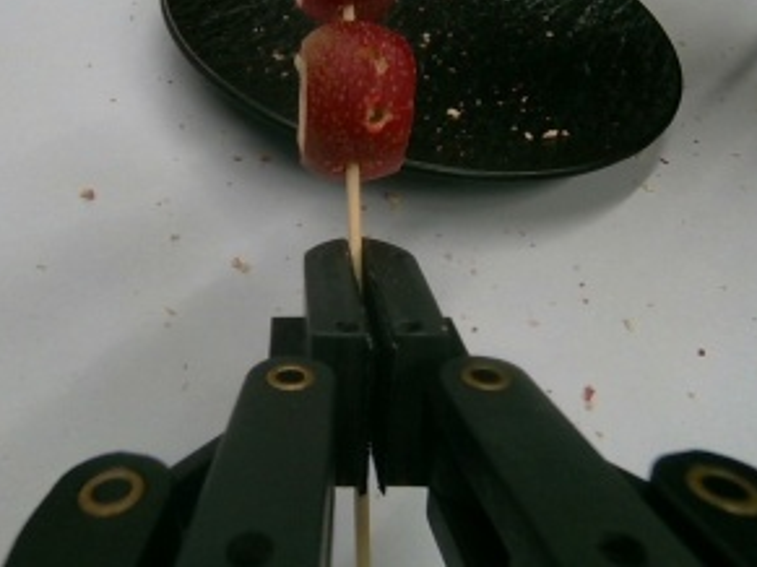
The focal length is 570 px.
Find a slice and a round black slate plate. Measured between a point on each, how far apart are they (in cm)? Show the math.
Slice: pixel (355, 61), depth ≈ 8.5 cm
Round black slate plate: pixel (550, 79), depth ≈ 22.6 cm
Difference in the image plane ≈ 10.2 cm
Depth difference = 22.6 − 8.5 = 14.1 cm
Total distance = √(difference in the image plane² + depth difference²) = √(10.2² + 14.1²) = 17.4 cm
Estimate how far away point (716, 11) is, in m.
0.30
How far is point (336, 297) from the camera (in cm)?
8.3
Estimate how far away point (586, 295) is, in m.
0.17
